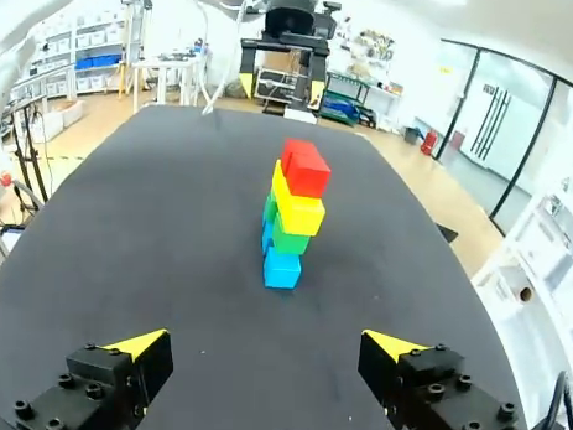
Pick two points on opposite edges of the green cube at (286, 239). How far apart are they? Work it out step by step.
Physical size ≈ 3.6 cm
Edge pixels: (273, 229), (303, 252)
Size in the image = √((303 − 273)² + (252 − 229)²) = 38 px
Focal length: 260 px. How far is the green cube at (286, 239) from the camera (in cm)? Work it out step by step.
Distance = focal length × physical size / size in the image = 260 × 3.6 / 38 = 24.6 cm
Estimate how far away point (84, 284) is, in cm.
21.2
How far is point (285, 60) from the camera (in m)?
3.24
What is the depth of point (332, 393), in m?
0.19
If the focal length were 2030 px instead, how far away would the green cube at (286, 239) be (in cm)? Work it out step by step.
Distance = focal length × physical size / size in the image = 2030 × 3.6 / 38 = 192.3 cm
